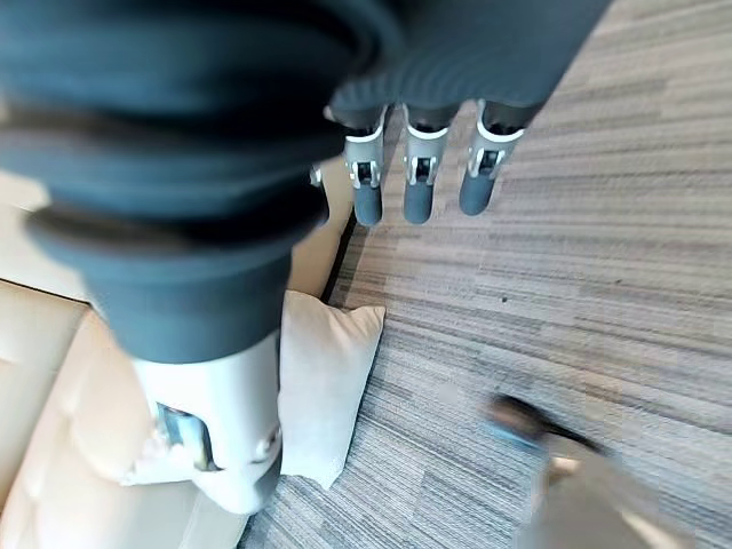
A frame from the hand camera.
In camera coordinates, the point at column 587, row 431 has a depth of 21in.
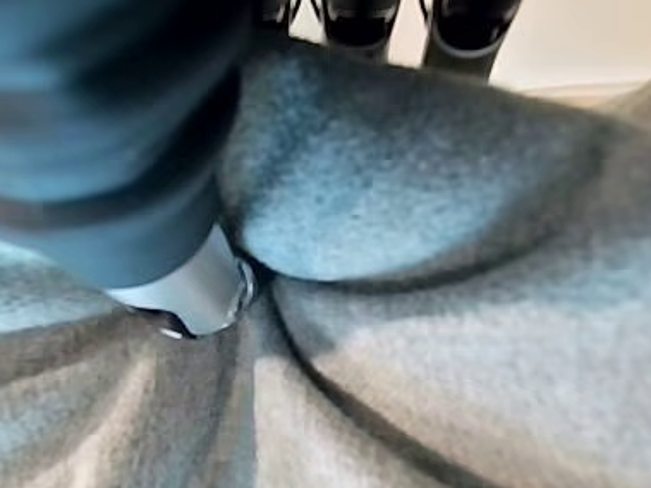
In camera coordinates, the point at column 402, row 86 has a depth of 3in.
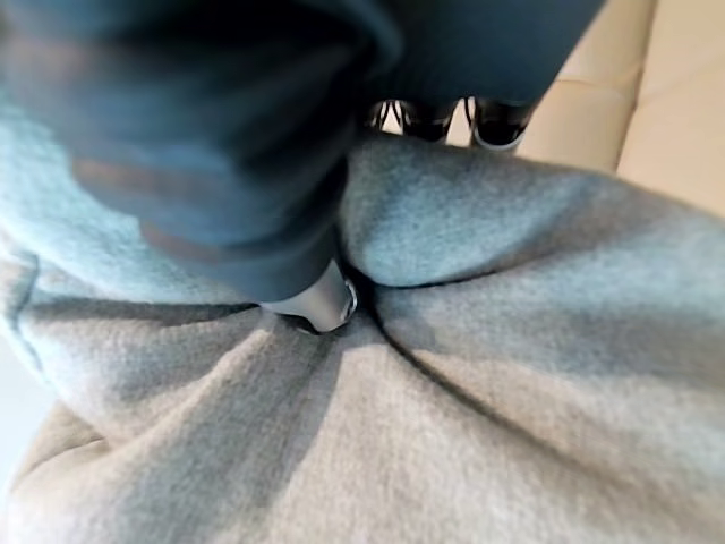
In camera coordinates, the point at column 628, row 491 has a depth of 3in.
